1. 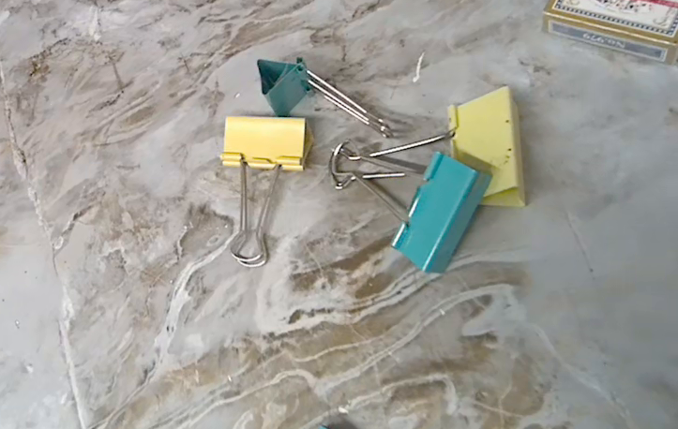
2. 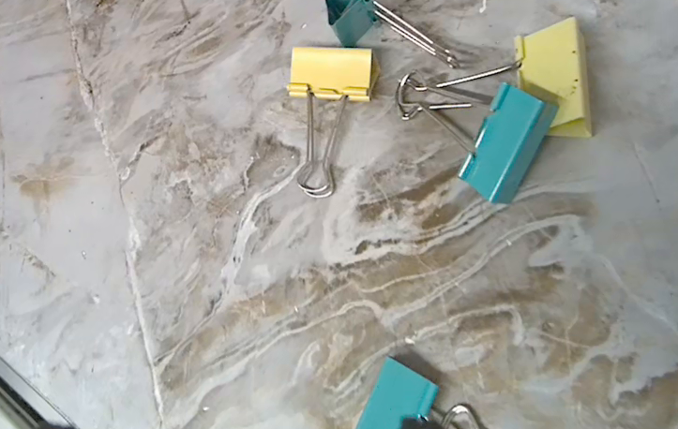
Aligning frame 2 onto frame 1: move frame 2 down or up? down
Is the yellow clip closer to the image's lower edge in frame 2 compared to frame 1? no
